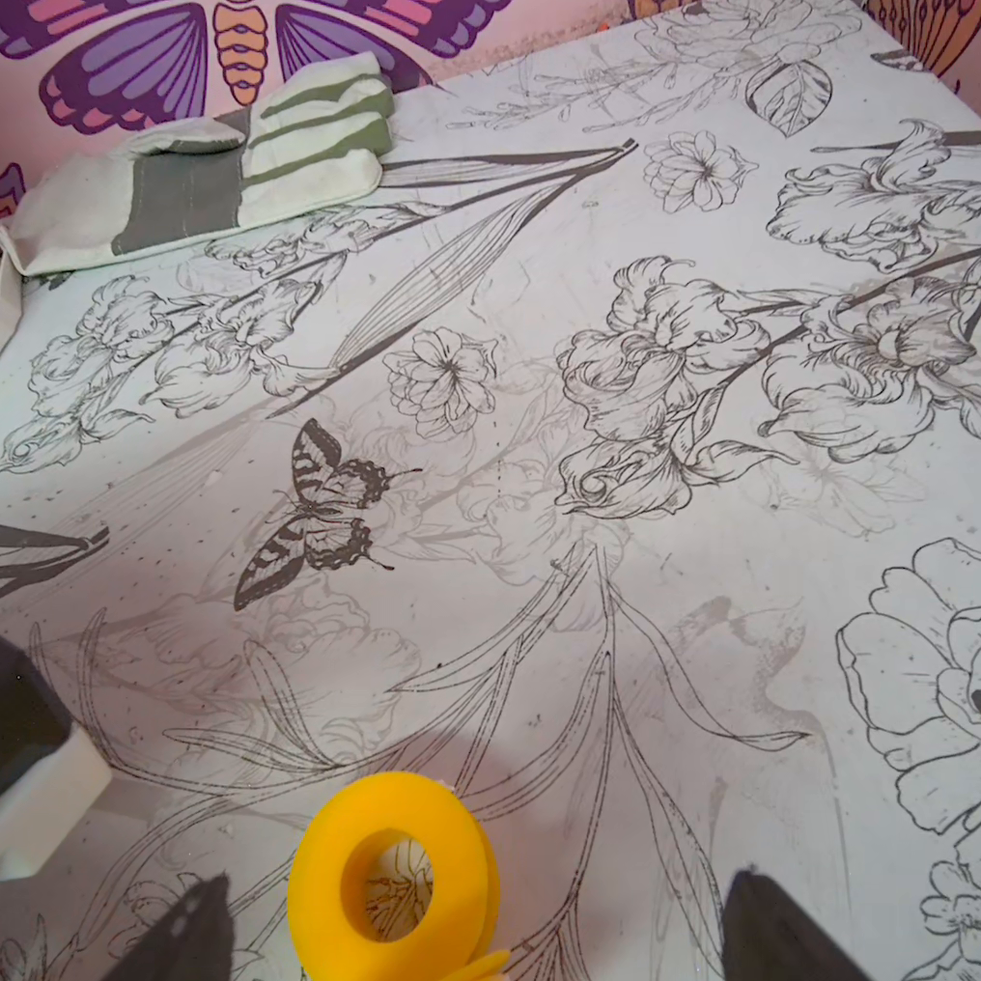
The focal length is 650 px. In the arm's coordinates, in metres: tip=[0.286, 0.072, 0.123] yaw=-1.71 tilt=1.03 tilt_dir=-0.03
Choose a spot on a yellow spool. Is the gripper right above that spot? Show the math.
Yellow spool: at (369, 974)
Spot straight below the gripper: (548, 951)
Offset right in the picture ≈ -0.047 m
Offset up in the picture ≈ -0.007 m
Picture right, in the arm's axes = (cos(yaw), sin(yaw)) = (cos(-1.71), sin(-1.71)) = (-0.139, -0.990)
Picture up, in the arm's axes = (-sin(yaw), cos(yaw)) = (0.990, -0.139)
Move = offset right × picture right + offset up × picture up = -0.047 × (-0.139, -0.990) + (-0.007) × (0.990, -0.139) = (0.000, 0.048) m
Goal = tip + move = (0.286, 0.072) + (0.000, 0.048) = (0.286, 0.120) m
Distance to move = √(0.000² + 0.048²) = 0.048 m
Lined up (within 0.02 m)? 0.048 ≥ 0.02, so no
